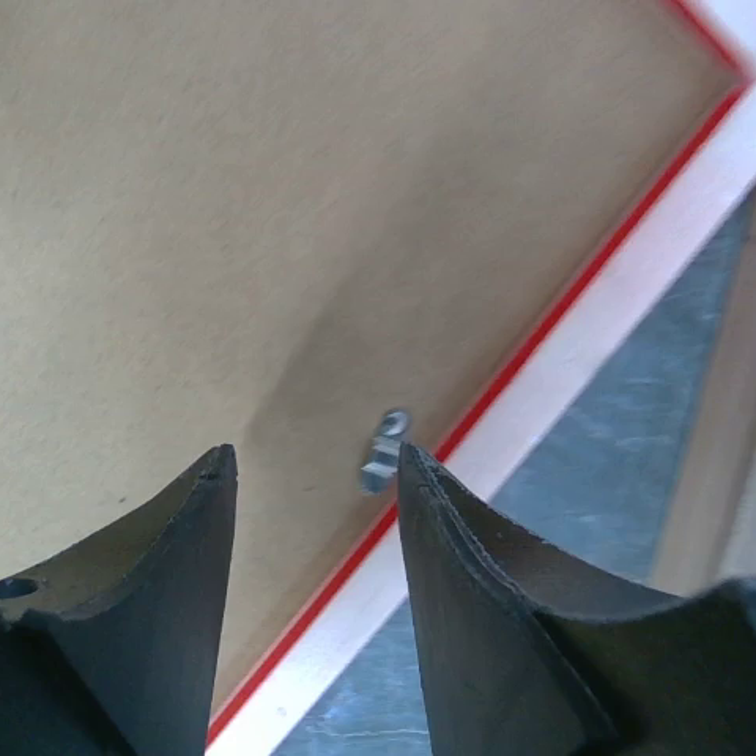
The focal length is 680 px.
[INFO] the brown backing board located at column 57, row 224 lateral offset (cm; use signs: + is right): -6
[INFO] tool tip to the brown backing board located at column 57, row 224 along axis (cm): 4
